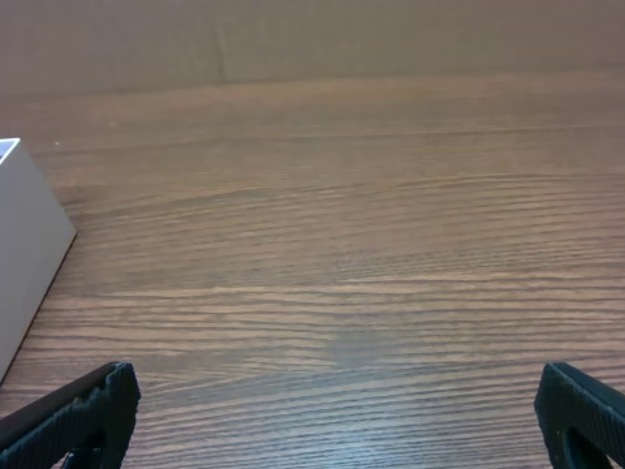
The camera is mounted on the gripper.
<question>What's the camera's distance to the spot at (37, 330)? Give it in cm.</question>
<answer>29.5cm</answer>
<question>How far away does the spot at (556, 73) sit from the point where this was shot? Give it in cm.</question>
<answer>56.1cm</answer>
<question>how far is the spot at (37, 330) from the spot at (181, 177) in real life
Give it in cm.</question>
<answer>18.6cm</answer>
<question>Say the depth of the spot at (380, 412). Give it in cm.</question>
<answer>23.6cm</answer>
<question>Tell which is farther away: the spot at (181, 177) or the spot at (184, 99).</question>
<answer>the spot at (184, 99)</answer>
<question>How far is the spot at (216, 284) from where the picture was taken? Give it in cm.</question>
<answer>31.5cm</answer>
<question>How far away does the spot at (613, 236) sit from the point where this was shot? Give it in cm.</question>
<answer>32.4cm</answer>
